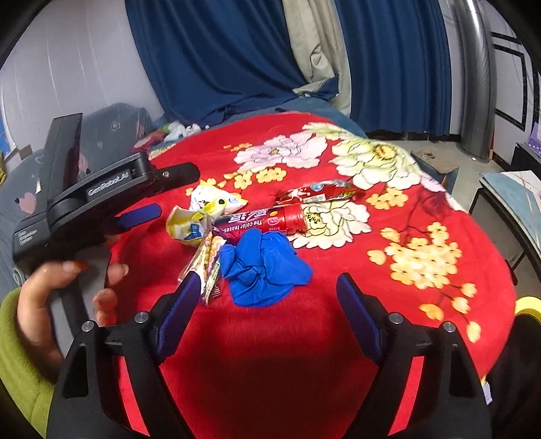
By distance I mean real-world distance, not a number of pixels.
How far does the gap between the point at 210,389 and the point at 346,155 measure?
34.2 cm

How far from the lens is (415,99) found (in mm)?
1275

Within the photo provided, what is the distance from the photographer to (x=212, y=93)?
129.4cm

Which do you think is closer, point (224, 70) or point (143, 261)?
point (143, 261)

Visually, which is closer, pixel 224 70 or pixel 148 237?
pixel 148 237

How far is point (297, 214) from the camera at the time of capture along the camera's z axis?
0.20m

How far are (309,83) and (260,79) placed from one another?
387 millimetres

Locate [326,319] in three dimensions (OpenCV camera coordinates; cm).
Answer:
(4.0, 6.9, 13.0)

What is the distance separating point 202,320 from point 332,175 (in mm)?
236

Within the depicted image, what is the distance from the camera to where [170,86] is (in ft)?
3.90

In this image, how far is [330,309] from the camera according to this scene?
13.6 cm

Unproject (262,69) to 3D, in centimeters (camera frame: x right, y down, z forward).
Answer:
(-5.1, -116.6, 127.5)

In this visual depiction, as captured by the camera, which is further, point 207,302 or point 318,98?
point 318,98

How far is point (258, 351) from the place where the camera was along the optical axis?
12.3 centimetres

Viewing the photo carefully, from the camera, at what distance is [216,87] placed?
4.202 ft

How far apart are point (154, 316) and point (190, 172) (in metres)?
0.12

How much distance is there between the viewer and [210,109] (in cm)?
129.2
